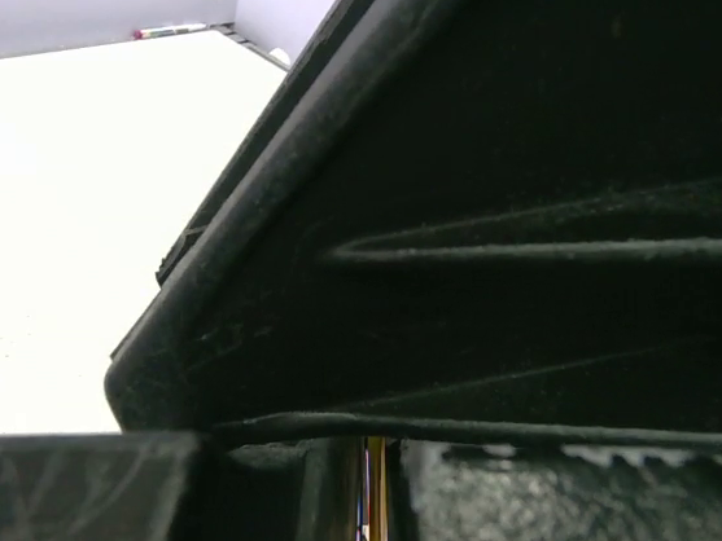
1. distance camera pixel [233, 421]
2.6 in
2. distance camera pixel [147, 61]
28.3 in
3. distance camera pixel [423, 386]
2.4 in
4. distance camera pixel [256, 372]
2.4 in
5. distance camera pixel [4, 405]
13.7 in
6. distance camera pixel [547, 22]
1.7 in
